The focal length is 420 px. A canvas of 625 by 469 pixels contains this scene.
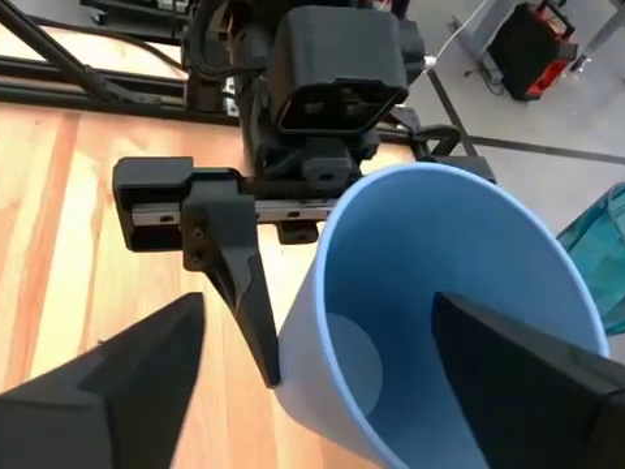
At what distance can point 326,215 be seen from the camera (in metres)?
0.216

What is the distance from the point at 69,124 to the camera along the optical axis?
1.813ft

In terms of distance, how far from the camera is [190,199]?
0.551ft

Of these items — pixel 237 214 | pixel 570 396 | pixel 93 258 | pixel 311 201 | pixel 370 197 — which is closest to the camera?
pixel 570 396

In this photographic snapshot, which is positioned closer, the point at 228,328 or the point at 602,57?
the point at 228,328

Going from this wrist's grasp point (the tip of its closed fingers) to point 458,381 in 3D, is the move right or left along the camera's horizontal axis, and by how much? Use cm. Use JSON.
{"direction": "right", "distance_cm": 3.1}

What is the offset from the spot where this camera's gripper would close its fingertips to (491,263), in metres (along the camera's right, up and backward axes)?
(0.052, 0.010, -0.021)

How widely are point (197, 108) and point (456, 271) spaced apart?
0.566 metres

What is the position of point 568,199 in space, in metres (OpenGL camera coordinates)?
(1.391, 0.189, -2.415)

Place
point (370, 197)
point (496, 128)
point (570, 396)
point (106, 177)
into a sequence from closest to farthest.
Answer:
point (570, 396) < point (370, 197) < point (106, 177) < point (496, 128)

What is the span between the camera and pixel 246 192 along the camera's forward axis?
195 millimetres

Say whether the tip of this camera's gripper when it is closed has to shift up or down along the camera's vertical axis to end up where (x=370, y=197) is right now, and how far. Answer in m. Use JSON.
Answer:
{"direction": "up", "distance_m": 0.029}

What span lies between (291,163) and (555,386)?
0.148m

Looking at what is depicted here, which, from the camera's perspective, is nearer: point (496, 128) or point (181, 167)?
point (181, 167)

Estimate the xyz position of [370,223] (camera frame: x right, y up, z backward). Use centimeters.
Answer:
(1.8, 0.3, -13.5)

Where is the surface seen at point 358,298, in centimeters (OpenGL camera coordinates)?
(1.8, -2.6, -17.5)

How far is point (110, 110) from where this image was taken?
0.581 m

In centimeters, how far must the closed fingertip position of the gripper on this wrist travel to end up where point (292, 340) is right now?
2.1

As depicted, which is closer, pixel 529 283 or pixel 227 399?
pixel 529 283

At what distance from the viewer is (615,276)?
0.925 ft

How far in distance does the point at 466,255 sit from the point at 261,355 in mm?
82

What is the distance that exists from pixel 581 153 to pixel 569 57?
22.41 inches

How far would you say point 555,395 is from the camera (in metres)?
0.068

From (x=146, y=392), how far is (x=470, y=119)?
2740mm

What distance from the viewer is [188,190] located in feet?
0.582

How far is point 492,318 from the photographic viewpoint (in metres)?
0.089

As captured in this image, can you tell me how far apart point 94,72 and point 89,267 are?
10.96 inches
